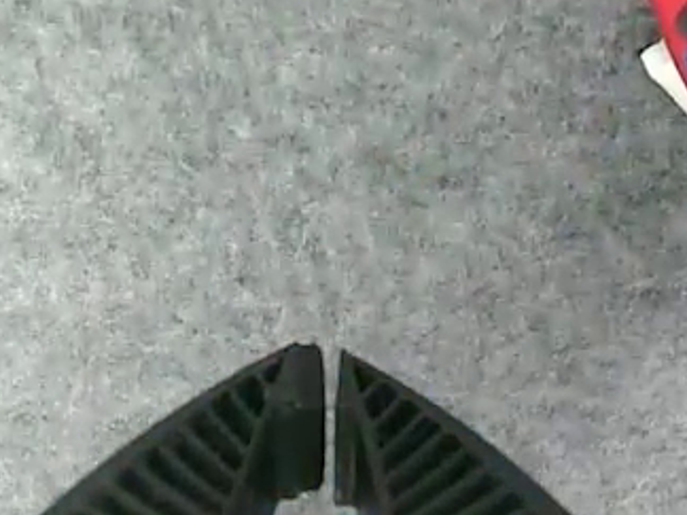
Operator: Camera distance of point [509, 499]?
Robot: 4 inches
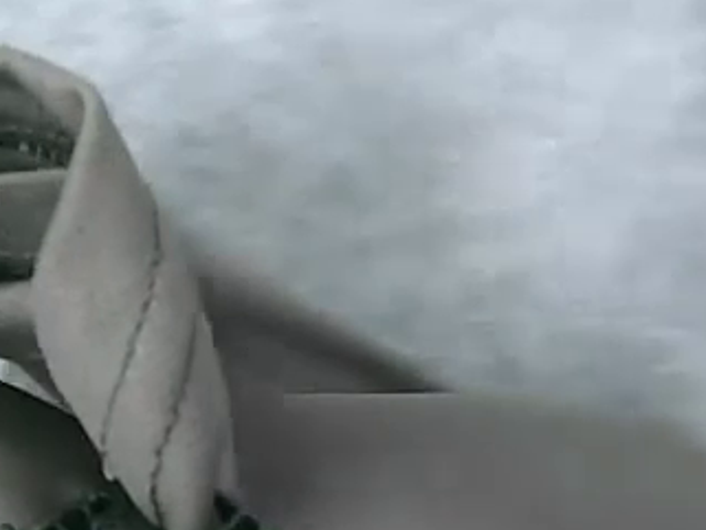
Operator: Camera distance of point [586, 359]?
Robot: 9 inches
